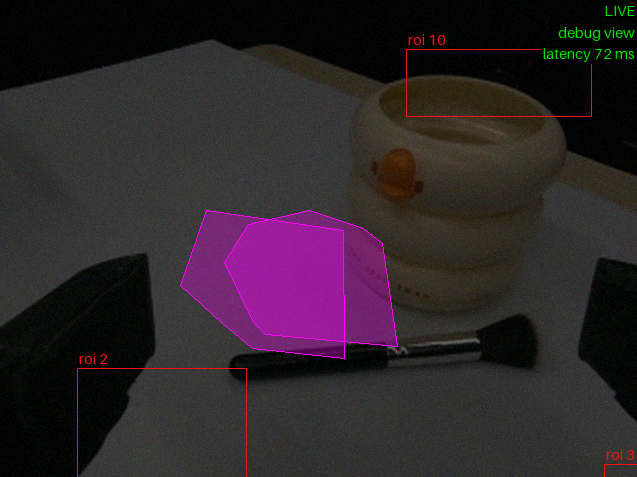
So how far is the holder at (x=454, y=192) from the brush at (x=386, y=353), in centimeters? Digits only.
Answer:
8.2
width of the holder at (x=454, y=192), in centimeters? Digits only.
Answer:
9.1
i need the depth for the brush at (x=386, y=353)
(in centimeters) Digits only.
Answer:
20.8
